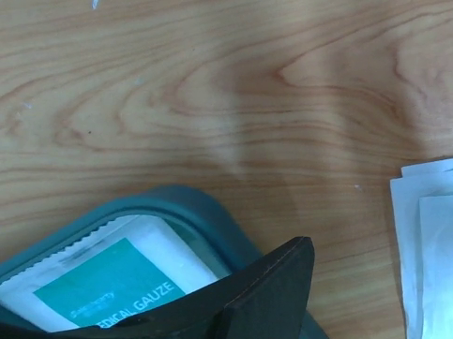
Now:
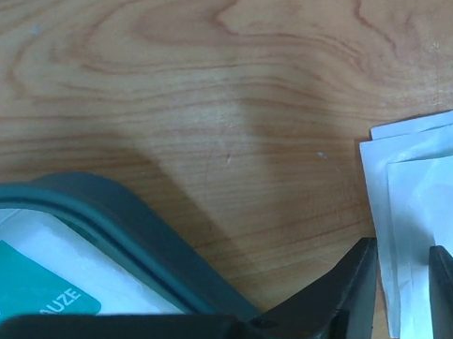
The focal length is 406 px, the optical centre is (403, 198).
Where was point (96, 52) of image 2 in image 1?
[181, 99]
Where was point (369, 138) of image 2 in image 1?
[400, 175]
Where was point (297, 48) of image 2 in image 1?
[343, 98]
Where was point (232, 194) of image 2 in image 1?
[279, 217]
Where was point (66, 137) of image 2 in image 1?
[151, 165]
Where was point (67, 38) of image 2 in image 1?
[161, 88]
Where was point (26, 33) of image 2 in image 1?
[132, 84]
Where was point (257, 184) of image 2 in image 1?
[301, 209]
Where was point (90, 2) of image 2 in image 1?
[181, 60]
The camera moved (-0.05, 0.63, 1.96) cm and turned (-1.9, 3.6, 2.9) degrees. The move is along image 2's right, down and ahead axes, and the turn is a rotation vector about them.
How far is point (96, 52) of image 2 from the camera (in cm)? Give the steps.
In image 1: (181, 99)
Lens distortion: too large to triangulate
Depth by eye ≈ 11.0 cm
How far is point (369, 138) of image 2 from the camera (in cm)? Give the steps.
In image 1: (400, 175)
Lens distortion: small
With the camera's turn undone = (400, 175) rotated by (1.9, -3.6, -2.9) degrees = (373, 162)
Disparity in y = 162 - 138 = 24 px
Pixels from centre = 162 - 198 = -36 px
Depth = (focal length * move down - pixels from centre * move ahead) / disparity = (406 * 0.63 - (-36) * 1.96) / 24 = (255.78 - (-70.56)) / 24 = 326.34 / 24 = 13.6 cm
